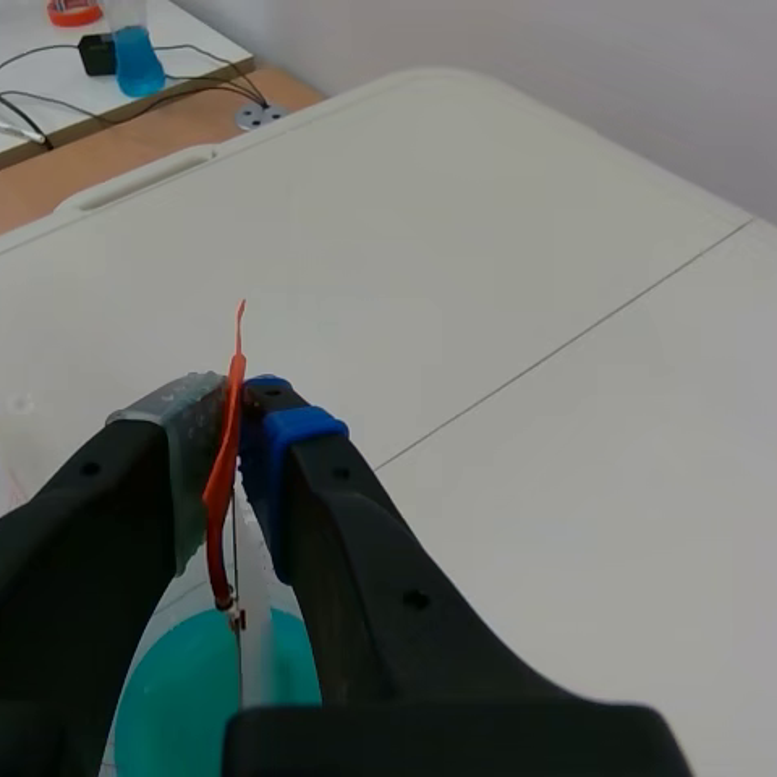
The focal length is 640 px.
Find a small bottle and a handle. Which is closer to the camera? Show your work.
Small bottle: pixel (141, 73), depth ≈ 88.5 cm
Handle: pixel (191, 157), depth ≈ 45.2 cm
Comparison: 45.2 < 88.5
Answer: handle
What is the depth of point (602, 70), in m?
0.546
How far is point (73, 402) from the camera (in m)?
0.319
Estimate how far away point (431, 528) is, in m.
0.269
